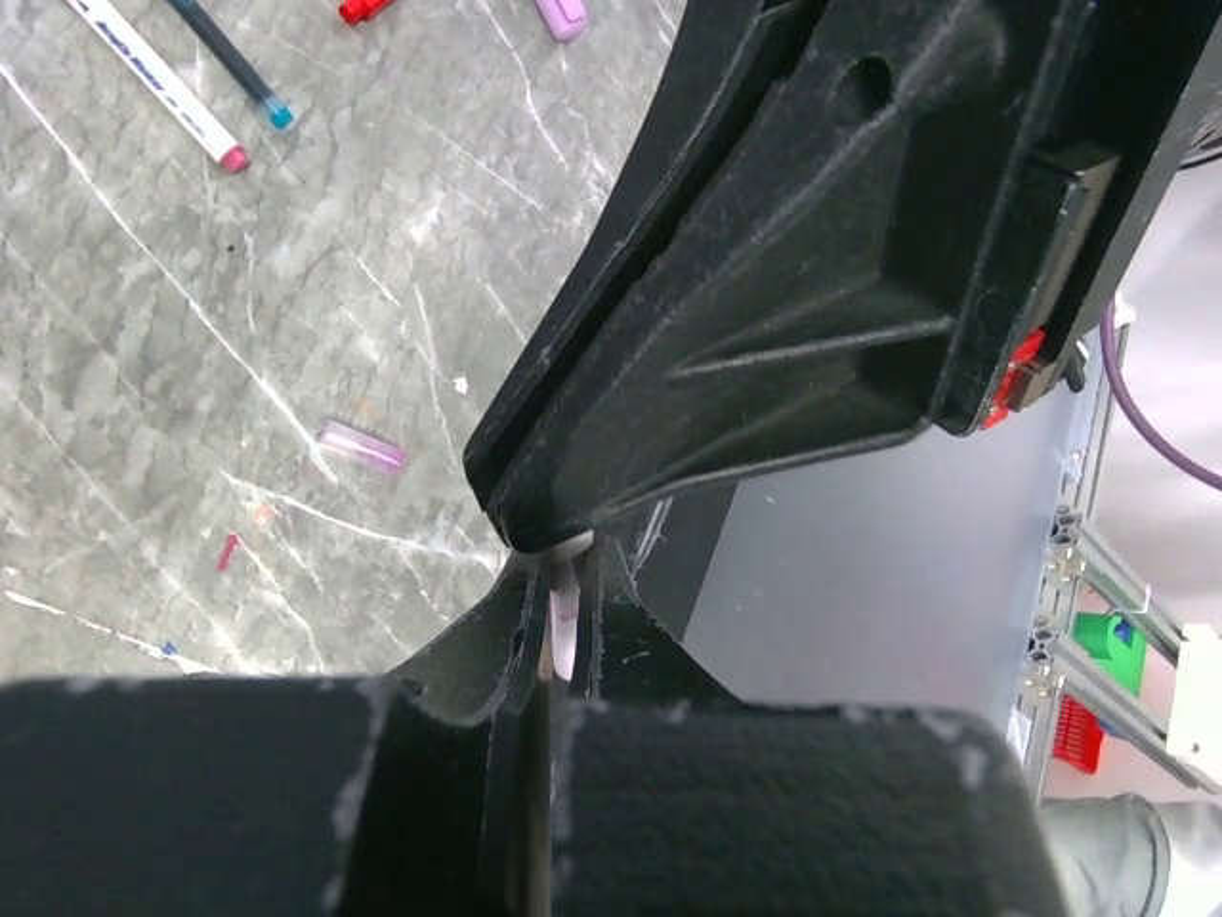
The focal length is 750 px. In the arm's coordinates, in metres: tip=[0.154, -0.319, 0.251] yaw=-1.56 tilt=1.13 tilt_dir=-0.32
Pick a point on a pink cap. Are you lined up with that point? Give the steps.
Pink cap: pixel (235, 161)
Going straight down, the gripper lands at: (310, 560)
Gap right in the image ≈ -0.047 m
Gap up in the image ≈ 0.175 m
Image right, in the arm's axes = (cos(yaw), sin(yaw)) = (cos(-1.56), sin(-1.56)) = (0.011, -1.000)
Image up, in the arm's axes = (-sin(yaw), cos(yaw)) = (1.000, 0.011)
Move = gap right × image right + gap up × image up = -0.047 × (0.011, -1.000) + 0.175 × (1.000, 0.011) = (0.174, 0.049) m
New position = tip + move = (0.154, -0.319) + (0.174, 0.049) = (0.328, -0.270) m
Length of the move = √(0.174² + 0.049²) = 0.181 m
Lined up (within 0.02 m)? 0.181 ≥ 0.02, so no
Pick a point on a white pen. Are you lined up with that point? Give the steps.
White pen: pixel (197, 128)
Going straight down, the gripper lands at: (310, 560)
Gap right in the image ≈ -0.063 m
Gap up in the image ≈ 0.186 m
Image right, in the arm's axes = (cos(yaw), sin(yaw)) = (cos(-1.56), sin(-1.56)) = (0.011, -1.000)
Image up, in the arm's axes = (-sin(yaw), cos(yaw)) = (1.000, 0.011)
Move = gap right × image right + gap up × image up = -0.063 × (0.011, -1.000) + 0.186 × (1.000, 0.011) = (0.185, 0.065) m
New position = tip + move = (0.154, -0.319) + (0.185, 0.065) = (0.339, -0.254) m
Length of the move = √(0.185² + 0.065²) = 0.196 m
Lined up (within 0.02 m)? 0.196 ≥ 0.02, so no
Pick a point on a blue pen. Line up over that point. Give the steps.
Blue pen: pixel (260, 86)
Going straight down, the gripper lands at: (310, 560)
Gap right in the image ≈ -0.041 m
Gap up in the image ≈ 0.213 m
Image right, in the arm's axes = (cos(yaw), sin(yaw)) = (cos(-1.56), sin(-1.56)) = (0.011, -1.000)
Image up, in the arm's axes = (-sin(yaw), cos(yaw)) = (1.000, 0.011)
Move = gap right × image right + gap up × image up = -0.041 × (0.011, -1.000) + 0.213 × (1.000, 0.011) = (0.213, 0.043) m
New position = tip + move = (0.154, -0.319) + (0.213, 0.043) = (0.367, -0.276) m
Length of the move = √(0.213² + 0.043²) = 0.217 m
Lined up before moving (within 0.02 m)? 0.217 ≥ 0.02, so no
